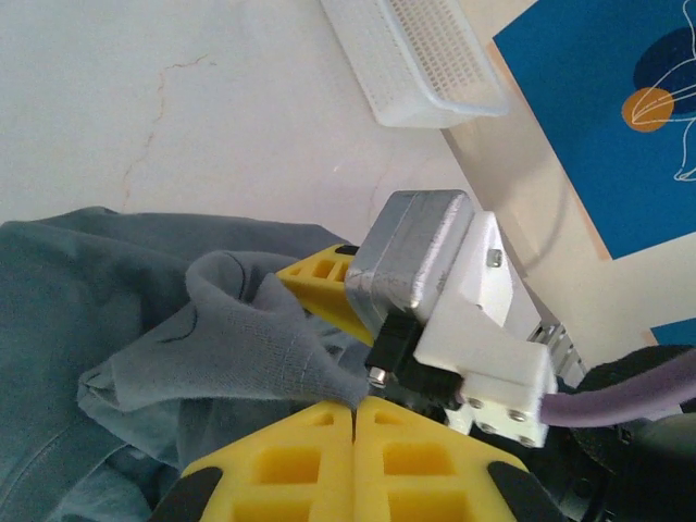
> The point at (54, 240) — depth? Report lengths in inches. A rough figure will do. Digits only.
10
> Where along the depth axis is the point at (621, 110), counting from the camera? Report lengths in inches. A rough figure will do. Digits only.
25
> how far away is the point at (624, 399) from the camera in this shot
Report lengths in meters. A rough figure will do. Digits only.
0.09
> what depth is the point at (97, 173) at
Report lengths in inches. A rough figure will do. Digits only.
13
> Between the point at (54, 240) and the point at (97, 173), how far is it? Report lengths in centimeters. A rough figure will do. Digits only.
8
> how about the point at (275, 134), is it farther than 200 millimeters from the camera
yes
